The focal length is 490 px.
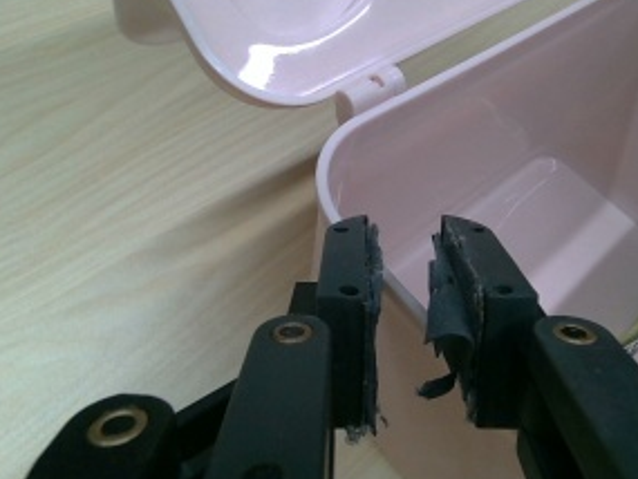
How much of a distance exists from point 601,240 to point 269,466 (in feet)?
0.905

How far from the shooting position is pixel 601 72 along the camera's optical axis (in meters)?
0.230

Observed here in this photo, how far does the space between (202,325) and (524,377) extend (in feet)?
0.585

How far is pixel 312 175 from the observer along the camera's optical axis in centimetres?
27.8

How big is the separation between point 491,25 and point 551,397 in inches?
14.75

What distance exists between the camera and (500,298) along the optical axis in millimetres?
76

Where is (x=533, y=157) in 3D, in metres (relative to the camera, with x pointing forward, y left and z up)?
(0.287, -0.132, 0.050)

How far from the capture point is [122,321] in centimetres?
22.8

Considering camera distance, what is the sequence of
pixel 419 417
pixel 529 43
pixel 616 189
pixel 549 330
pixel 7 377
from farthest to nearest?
pixel 616 189
pixel 7 377
pixel 529 43
pixel 419 417
pixel 549 330

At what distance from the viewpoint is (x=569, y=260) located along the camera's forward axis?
26.1 cm

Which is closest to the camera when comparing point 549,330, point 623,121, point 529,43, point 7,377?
point 549,330

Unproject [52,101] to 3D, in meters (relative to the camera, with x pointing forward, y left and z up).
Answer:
(0.290, 0.151, 0.079)

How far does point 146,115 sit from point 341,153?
0.213 metres

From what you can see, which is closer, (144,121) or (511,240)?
(511,240)

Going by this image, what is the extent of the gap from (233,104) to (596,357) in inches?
10.74

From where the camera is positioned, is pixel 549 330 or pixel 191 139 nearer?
pixel 549 330

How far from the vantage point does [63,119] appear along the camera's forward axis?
0.931 feet

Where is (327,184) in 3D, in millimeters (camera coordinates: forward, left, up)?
(102, -2, 11)

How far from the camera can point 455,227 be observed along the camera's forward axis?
0.339ft

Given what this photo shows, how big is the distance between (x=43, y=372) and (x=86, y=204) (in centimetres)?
8.5

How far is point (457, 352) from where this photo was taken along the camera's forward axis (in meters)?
0.081

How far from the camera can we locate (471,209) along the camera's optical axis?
10.62 inches
